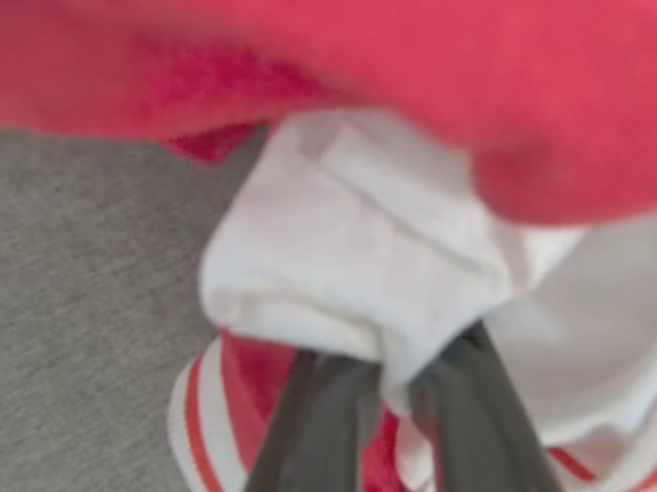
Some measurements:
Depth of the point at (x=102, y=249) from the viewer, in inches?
4.7 inches.
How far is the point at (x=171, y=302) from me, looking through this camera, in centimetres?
12.4 centimetres.
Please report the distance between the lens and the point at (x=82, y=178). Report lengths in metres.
0.115 metres.
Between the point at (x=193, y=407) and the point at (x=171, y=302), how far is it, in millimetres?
21 millimetres.
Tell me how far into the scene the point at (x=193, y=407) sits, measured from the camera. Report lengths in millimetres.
128 millimetres.
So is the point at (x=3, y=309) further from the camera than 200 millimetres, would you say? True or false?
False.
